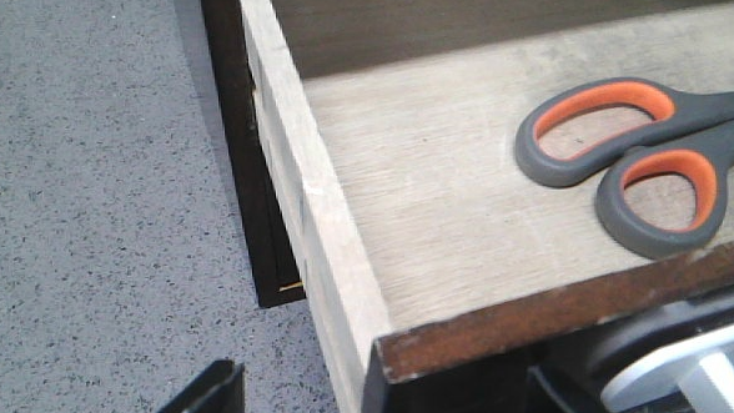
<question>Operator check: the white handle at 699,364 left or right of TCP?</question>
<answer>right</answer>
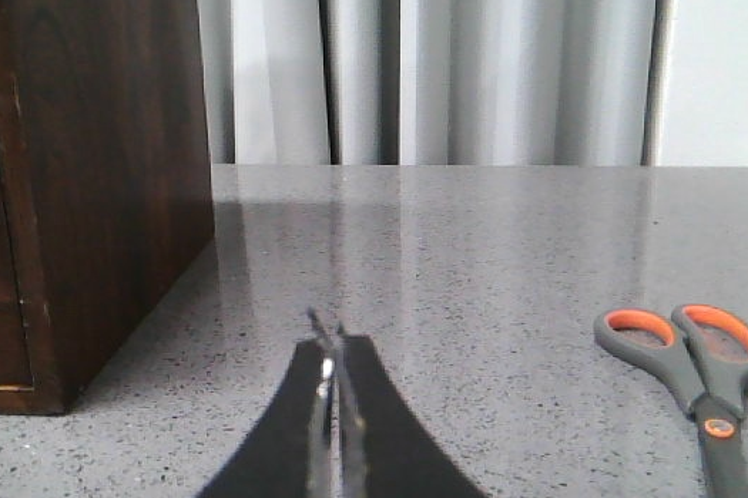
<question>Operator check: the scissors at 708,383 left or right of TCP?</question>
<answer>right</answer>
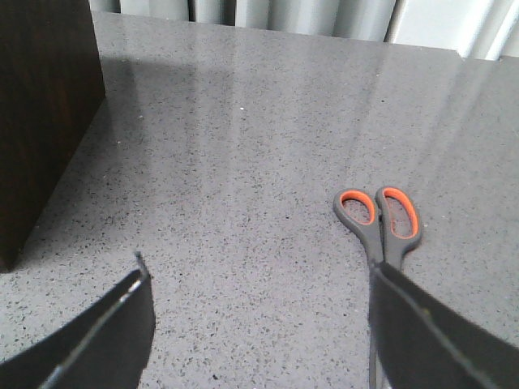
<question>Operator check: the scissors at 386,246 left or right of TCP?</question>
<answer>right</answer>
